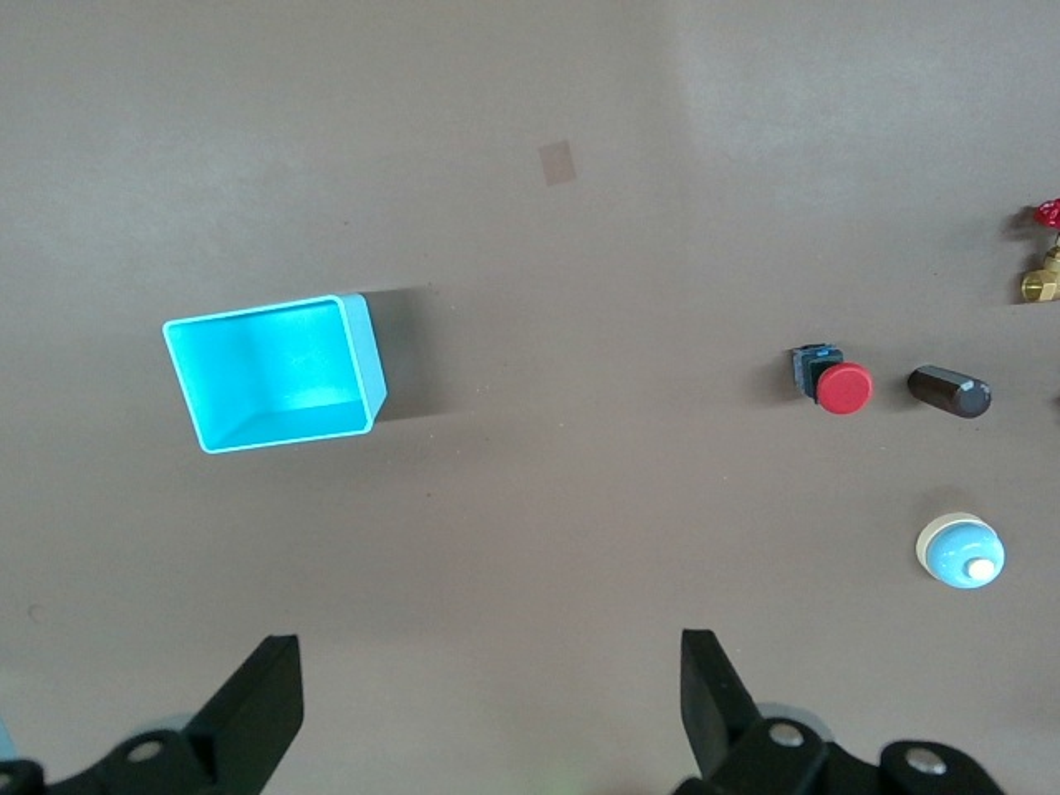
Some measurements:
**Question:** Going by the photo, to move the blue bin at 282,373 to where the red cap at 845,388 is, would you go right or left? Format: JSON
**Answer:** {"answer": "right"}

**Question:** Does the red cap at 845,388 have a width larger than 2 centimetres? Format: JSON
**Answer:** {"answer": true}

